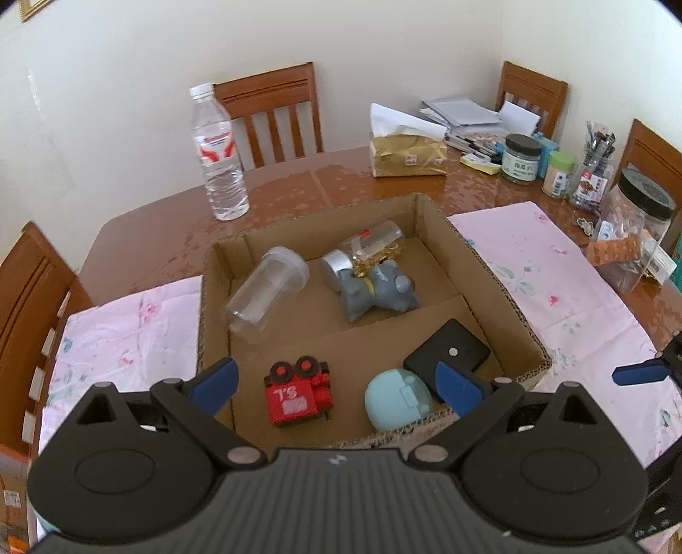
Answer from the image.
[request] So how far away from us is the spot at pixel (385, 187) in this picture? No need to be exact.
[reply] 0.50 m
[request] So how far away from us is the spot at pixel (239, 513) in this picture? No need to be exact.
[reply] 0.04 m
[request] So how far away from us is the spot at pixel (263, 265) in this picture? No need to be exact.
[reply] 0.30 m
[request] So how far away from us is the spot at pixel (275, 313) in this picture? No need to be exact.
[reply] 0.29 m
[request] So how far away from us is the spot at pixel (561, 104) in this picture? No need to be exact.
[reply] 0.85 m
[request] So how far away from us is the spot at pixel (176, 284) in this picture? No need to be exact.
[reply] 0.38 m
